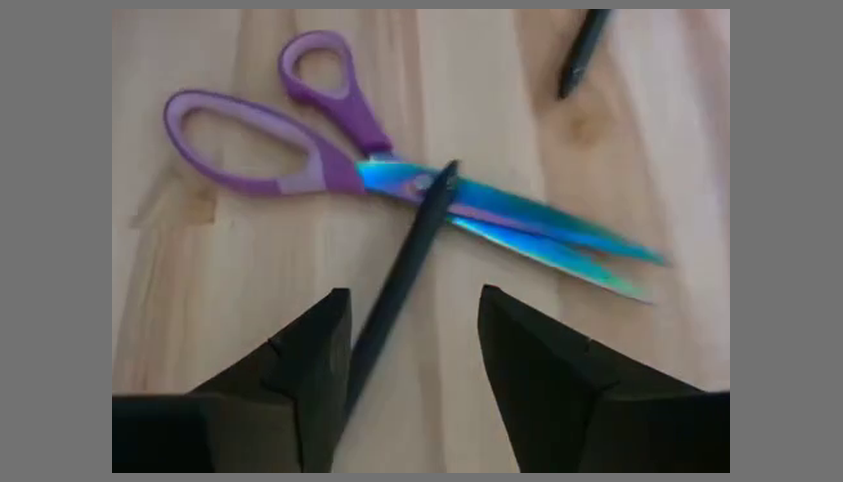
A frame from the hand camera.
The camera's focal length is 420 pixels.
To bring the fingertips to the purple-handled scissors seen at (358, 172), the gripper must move 21 mm to the left, 22 mm up and 72 mm forward.
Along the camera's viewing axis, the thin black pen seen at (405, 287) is 153 mm out.
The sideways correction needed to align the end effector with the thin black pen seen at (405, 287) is 3 mm to the left.
